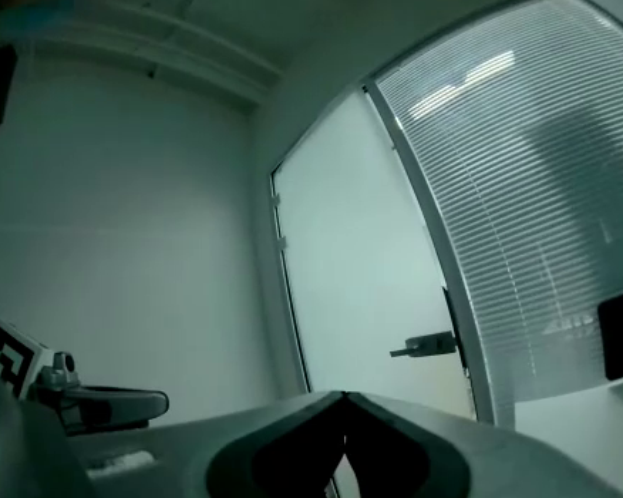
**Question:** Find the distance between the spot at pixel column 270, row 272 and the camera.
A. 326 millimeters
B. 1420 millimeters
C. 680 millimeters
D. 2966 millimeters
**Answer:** B.

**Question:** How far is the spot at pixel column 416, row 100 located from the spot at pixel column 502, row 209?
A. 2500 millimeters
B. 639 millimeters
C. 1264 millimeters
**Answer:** B.

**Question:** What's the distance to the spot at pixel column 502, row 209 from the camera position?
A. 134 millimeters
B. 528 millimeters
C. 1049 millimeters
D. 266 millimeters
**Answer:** B.

